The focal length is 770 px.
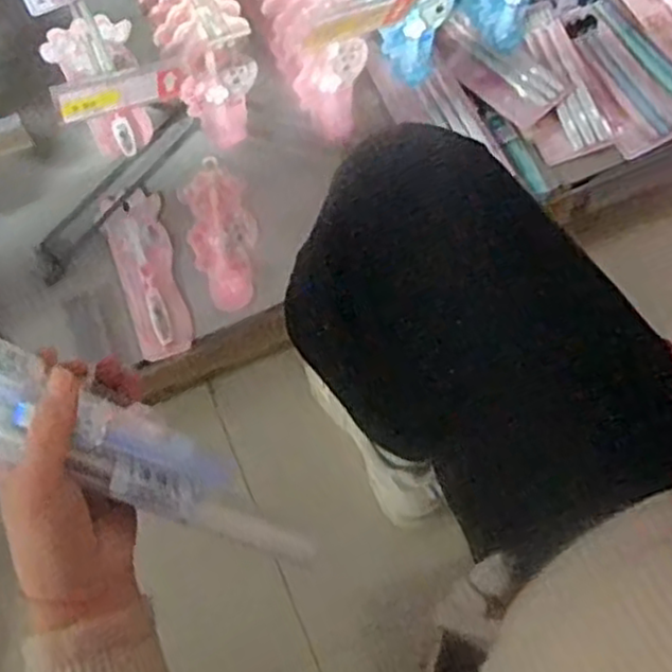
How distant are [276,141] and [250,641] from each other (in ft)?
1.897

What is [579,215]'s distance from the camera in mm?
914

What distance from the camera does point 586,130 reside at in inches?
36.29

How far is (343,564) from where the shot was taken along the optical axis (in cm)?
92.3

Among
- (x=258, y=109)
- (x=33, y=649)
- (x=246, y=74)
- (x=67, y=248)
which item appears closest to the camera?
(x=33, y=649)

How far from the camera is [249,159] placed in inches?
36.20

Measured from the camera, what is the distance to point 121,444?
0.399 meters

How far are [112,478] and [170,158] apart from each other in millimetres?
592

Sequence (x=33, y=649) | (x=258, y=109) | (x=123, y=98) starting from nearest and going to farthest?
(x=33, y=649), (x=123, y=98), (x=258, y=109)

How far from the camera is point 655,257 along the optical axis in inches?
35.73

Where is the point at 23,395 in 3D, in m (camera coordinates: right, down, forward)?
(-0.164, 0.031, 0.394)

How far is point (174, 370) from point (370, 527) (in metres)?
0.322

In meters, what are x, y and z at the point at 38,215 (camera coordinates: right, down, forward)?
(-0.360, -0.145, 0.894)

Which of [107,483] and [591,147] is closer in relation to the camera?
[107,483]

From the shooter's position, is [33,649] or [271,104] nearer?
[33,649]

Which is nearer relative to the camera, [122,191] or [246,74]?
[246,74]

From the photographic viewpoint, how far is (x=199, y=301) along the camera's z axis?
2.792 ft

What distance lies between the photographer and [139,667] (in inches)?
14.96

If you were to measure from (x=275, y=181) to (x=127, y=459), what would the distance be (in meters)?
0.583

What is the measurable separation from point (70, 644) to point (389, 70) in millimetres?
711

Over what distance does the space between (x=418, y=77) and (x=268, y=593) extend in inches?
23.43

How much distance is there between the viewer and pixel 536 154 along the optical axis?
2.991ft

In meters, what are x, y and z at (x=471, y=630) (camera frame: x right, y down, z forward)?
(0.075, 0.164, 0.454)
